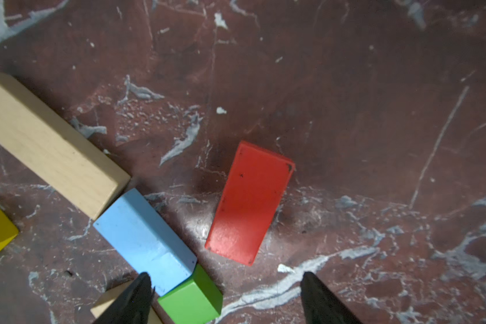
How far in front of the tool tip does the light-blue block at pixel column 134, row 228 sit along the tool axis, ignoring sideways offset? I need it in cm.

2.5 centimeters

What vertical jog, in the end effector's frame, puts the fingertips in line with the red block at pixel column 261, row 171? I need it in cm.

up by 4.3 centimeters

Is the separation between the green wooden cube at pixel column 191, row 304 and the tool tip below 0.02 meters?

no

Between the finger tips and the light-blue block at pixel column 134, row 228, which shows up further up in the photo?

the light-blue block at pixel column 134, row 228

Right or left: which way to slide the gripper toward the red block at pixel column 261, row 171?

right

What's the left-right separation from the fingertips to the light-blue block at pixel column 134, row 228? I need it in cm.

left by 5.4 centimeters

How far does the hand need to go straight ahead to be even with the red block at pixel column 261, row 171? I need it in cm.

2.6 centimeters

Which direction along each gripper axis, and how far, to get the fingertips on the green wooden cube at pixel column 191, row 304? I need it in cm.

left by 2.2 centimeters; down by 3.8 centimeters; forward by 1.2 centimeters

